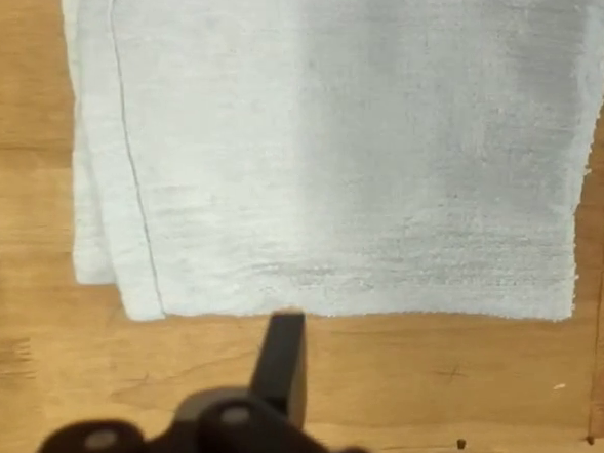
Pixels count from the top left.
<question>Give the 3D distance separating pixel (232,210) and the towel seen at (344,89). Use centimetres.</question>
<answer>6.5</answer>
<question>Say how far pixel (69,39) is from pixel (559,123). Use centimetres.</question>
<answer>19.3</answer>
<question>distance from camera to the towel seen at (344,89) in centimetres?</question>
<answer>28.4</answer>
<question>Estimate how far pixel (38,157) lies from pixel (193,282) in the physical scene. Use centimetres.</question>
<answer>8.3</answer>
